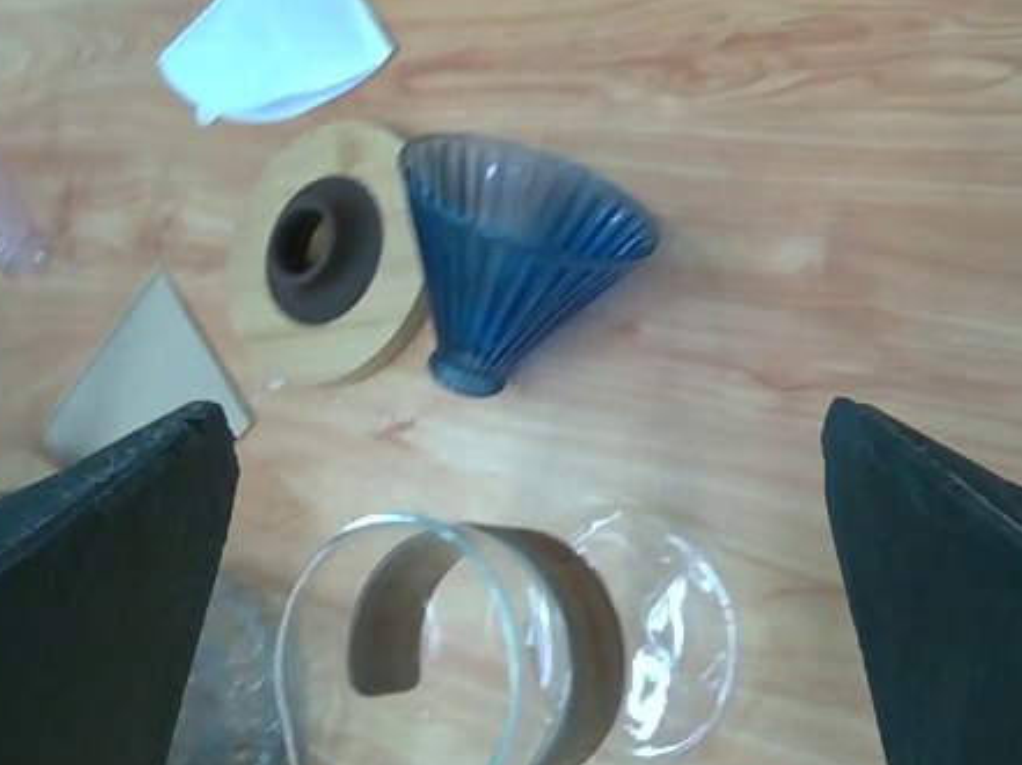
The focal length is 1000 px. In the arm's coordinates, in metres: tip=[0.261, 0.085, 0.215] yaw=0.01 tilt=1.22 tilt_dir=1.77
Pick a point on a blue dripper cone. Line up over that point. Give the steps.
Blue dripper cone: at (536, 230)
Where the gripper would land: (821, 523)
Error right in the picture ≈ -0.079 m
Error up in the picture ≈ 0.101 m
Picture right, in the arm's axes = (cos(yaw), sin(yaw)) = (cos(0.01), sin(0.01)) = (1.000, 0.010)
Picture up, in the arm's axes = (-sin(yaw), cos(yaw)) = (-0.010, 1.000)
Move = error right · picture right + error up · picture up = -0.079 · (1.000, 0.010) + 0.101 · (-0.010, 1.000) = (-0.080, 0.100) m
New position = tip + move = (0.261, 0.085) + (-0.080, 0.100) = (0.181, 0.185) m
Length of the move = √((-0.080)² + 0.100²) = 0.128 m
Lined up before the move (within 0.02 m)? 0.128 ≥ 0.02, so no
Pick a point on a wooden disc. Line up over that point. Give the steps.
Wooden disc: at (339, 351)
Where the gripper would land: (821, 523)
Error right in the picture ≈ -0.195 m
Error up in the picture ≈ 0.081 m
Picture right, in the arm's axes = (cos(yaw), sin(yaw)) = (cos(0.01), sin(0.01)) = (1.000, 0.010)
Picture up, in the arm's axes = (-sin(yaw), cos(yaw)) = (-0.010, 1.000)
Move = error right · picture right + error up · picture up = -0.195 · (1.000, 0.010) + 0.081 · (-0.010, 1.000) = (-0.196, 0.079) m
New position = tip + move = (0.261, 0.085) + (-0.196, 0.079) = (0.065, 0.164) m
Length of the move = √((-0.196)² + 0.079²) = 0.211 m
Lined up before the move (within 0.02 m)? 0.211 ≥ 0.02, so no
